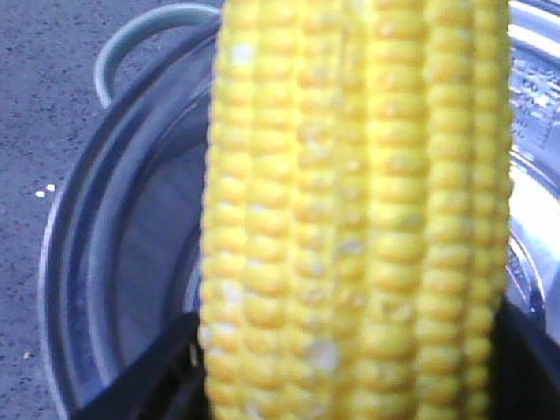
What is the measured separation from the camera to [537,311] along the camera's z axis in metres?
0.295

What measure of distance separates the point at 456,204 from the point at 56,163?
0.371 meters

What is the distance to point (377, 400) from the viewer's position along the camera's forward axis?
89 mm

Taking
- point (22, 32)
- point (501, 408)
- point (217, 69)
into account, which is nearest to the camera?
point (501, 408)

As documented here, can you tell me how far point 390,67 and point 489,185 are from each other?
2.3 cm

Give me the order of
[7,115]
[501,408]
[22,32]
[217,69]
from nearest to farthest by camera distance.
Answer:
[501,408] < [217,69] < [7,115] < [22,32]

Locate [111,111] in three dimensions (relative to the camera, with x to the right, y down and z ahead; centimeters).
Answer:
(-6.5, -3.8, 26.5)

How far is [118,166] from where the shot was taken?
0.263 metres

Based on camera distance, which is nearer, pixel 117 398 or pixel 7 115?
pixel 117 398

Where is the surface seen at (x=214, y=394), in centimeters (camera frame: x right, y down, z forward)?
(-0.8, 2.4, 9.0)

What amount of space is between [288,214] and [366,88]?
0.79 inches

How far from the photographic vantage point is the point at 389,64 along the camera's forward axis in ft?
0.296

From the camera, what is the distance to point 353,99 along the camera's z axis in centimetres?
9.0

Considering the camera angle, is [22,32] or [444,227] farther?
[22,32]

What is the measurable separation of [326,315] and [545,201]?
0.234m

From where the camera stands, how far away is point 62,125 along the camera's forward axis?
0.441 metres

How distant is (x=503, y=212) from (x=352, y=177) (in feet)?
0.088

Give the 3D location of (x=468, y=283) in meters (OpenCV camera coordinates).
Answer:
(0.027, 0.011, 0.096)

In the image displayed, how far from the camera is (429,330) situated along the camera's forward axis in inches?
3.62

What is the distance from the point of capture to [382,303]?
0.090 meters

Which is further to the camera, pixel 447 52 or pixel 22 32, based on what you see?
pixel 22 32

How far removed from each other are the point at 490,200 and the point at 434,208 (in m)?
0.010

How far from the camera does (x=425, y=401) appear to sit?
91 mm
